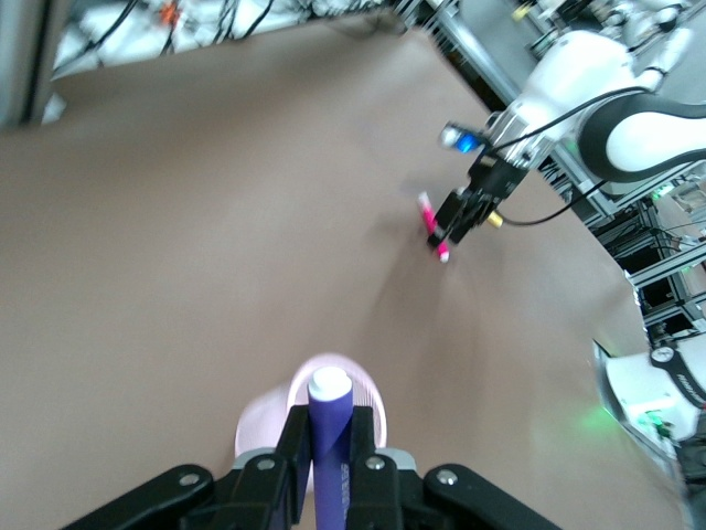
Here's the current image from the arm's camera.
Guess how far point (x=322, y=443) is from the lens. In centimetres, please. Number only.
14.6
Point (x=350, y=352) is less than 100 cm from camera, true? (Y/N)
Y
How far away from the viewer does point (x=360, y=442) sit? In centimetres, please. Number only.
13.3
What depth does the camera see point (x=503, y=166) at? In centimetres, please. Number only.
58.4
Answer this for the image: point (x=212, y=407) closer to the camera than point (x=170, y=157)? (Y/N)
Y
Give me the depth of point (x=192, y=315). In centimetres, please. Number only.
39.6
